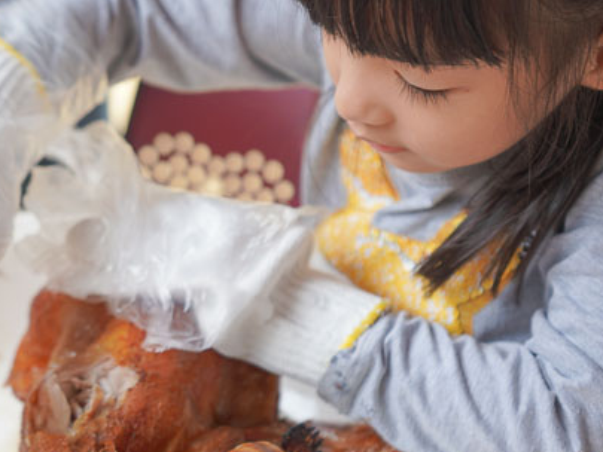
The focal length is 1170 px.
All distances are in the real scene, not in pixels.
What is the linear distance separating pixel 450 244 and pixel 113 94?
2391mm

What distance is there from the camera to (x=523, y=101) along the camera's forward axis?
2.56 ft

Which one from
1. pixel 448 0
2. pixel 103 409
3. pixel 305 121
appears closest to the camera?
pixel 448 0

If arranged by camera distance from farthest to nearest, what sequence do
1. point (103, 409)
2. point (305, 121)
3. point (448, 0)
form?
point (305, 121)
point (103, 409)
point (448, 0)

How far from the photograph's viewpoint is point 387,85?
0.78 m

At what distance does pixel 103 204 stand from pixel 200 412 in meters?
0.17

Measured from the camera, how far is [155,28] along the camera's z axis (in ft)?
3.53

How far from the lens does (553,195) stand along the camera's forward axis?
34.9 inches

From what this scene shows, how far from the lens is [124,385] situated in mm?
844

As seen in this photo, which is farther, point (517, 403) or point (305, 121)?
point (305, 121)

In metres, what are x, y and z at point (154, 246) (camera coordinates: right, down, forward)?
(-0.11, 0.02, 0.88)

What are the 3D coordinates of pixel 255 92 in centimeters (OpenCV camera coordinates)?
(-5, -15, 129)

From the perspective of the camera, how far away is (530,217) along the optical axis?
2.92 feet

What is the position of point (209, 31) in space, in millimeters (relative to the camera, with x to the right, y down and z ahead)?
(-85, -180, 1071)

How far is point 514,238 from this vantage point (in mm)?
896

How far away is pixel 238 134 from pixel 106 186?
1.42ft

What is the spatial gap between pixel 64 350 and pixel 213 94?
490 mm

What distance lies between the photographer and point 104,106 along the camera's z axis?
5.27ft

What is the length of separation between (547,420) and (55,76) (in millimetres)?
483

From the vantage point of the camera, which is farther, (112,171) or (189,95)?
(189,95)

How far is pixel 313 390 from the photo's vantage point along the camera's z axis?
0.92 metres

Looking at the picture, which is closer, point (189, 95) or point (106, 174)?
point (106, 174)

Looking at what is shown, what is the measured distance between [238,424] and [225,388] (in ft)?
0.10
